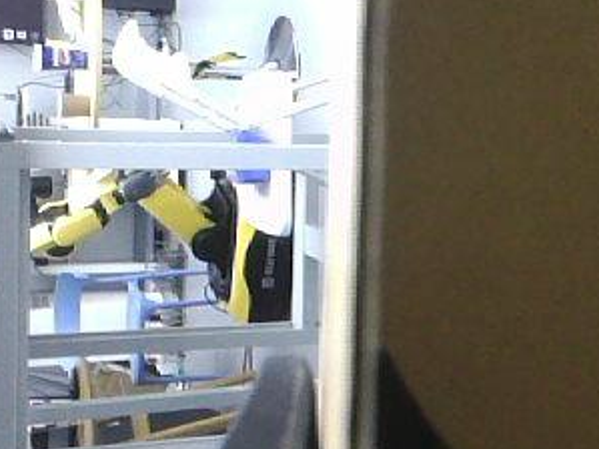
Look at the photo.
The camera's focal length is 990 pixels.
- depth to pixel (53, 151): 1.67 m.
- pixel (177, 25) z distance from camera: 5.33 m.
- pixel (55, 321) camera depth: 4.21 m.
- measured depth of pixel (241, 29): 4.52 m.
